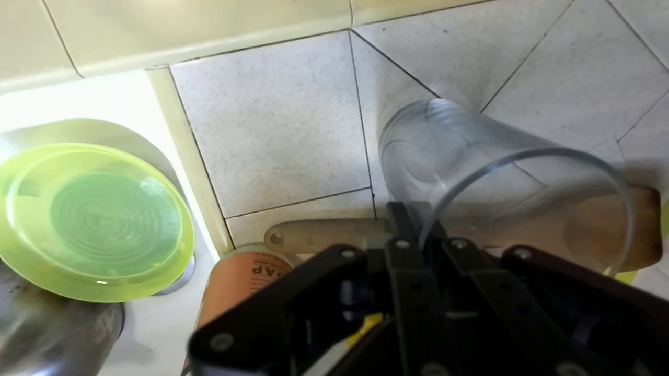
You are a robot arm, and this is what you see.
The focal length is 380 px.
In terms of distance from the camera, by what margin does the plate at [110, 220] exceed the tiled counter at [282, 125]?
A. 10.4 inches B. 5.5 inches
B
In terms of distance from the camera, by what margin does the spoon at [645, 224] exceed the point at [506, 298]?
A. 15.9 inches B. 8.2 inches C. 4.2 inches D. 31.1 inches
B
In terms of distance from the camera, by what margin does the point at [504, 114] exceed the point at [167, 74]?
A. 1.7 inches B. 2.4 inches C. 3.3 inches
A
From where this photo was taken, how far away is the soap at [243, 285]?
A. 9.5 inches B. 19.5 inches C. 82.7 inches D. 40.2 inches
A
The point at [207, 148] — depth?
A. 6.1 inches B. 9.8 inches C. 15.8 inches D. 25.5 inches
B
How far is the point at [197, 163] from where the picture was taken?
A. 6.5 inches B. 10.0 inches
B
